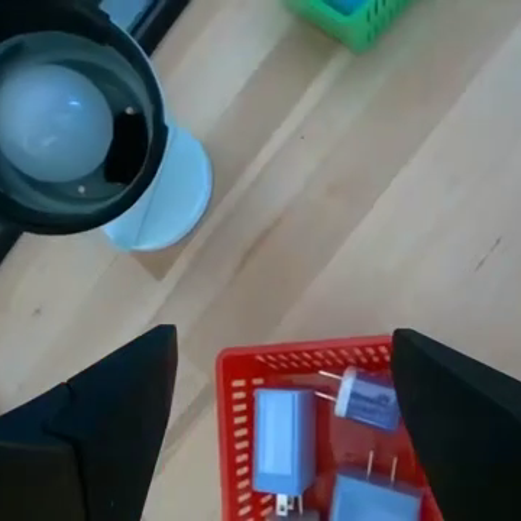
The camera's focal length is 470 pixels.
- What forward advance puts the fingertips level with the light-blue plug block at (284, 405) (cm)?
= 11.8
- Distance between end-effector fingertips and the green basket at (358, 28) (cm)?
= 26.4
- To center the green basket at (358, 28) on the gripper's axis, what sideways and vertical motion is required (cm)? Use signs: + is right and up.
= +6.6, +9.7
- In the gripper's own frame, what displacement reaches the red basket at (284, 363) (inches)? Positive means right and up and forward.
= +0.7, -3.8, +5.9
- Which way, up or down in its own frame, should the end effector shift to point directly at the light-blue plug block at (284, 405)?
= down
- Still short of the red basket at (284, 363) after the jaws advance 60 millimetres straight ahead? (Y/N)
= Y
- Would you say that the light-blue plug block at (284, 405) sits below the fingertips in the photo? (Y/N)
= Y
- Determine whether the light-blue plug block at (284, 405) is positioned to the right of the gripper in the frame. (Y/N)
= Y
